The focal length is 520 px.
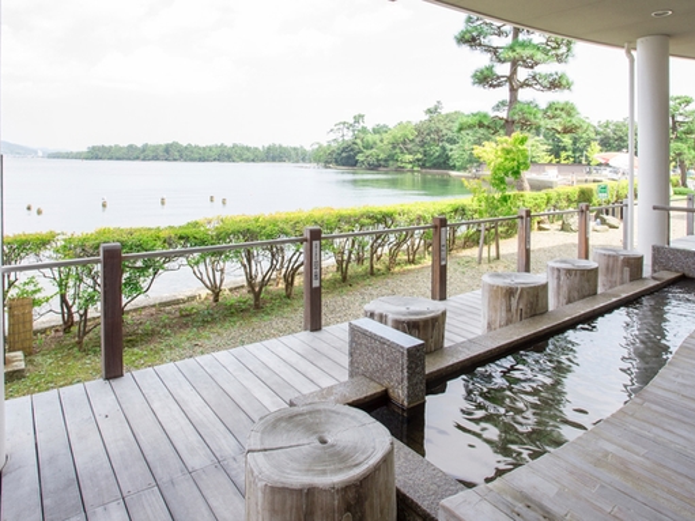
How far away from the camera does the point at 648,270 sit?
608 cm

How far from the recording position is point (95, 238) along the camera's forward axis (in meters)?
5.25

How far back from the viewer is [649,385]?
235 centimetres

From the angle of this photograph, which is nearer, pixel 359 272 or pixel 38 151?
pixel 359 272

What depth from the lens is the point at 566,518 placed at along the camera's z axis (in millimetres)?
1479

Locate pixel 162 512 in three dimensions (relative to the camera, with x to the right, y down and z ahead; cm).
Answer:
(-68, 93, 194)

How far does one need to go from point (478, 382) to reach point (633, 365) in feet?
3.40

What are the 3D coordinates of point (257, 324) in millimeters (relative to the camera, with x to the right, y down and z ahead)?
(-998, 712, 5834)

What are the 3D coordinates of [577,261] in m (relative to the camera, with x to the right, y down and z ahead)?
(1.99, 0.01, 4.48)

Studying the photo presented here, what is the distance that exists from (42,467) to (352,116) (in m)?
32.1

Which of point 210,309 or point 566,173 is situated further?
point 566,173

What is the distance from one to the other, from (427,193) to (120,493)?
12.6 meters

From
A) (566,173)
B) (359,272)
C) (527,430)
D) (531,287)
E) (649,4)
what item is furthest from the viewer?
(566,173)

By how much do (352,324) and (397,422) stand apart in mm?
548

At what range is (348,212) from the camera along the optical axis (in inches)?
299

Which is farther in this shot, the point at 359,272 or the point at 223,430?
the point at 359,272

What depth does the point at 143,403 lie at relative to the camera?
2.87 meters

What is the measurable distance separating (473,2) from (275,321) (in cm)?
385

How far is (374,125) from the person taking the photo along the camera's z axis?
32781mm

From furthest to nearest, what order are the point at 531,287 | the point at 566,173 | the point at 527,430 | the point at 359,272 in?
the point at 566,173
the point at 359,272
the point at 531,287
the point at 527,430

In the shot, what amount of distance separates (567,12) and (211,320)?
16.4 ft

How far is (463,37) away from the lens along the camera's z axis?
485 inches

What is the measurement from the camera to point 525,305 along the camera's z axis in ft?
12.1
